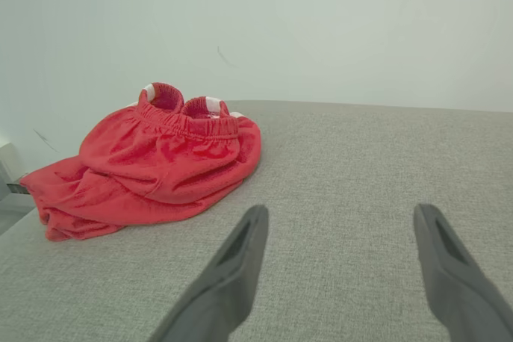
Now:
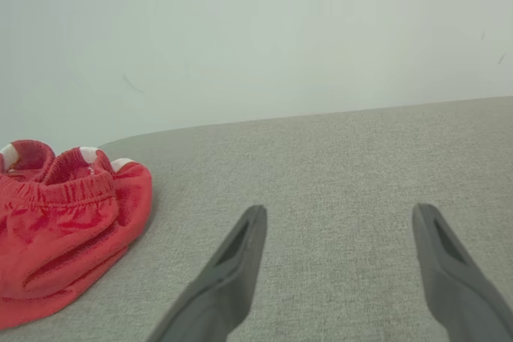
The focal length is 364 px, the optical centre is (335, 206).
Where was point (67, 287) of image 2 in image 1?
[198, 200]
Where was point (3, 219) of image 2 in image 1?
[153, 139]
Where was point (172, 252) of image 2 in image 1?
[278, 190]
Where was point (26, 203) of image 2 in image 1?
[174, 130]
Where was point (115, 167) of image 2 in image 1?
[229, 118]
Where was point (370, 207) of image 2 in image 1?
[445, 181]
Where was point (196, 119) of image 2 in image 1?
[273, 96]
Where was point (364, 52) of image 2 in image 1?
[437, 58]
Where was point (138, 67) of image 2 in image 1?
[233, 42]
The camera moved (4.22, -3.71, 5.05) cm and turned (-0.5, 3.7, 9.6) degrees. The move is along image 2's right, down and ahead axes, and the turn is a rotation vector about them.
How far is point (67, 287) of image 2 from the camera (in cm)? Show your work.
In image 1: (198, 200)
Lens distortion: too large to triangulate
Estimated depth ≈ 21.4 cm
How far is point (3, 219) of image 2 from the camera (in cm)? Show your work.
In image 1: (153, 139)
Lens distortion: too large to triangulate
Estimated depth ≈ 22.1 cm
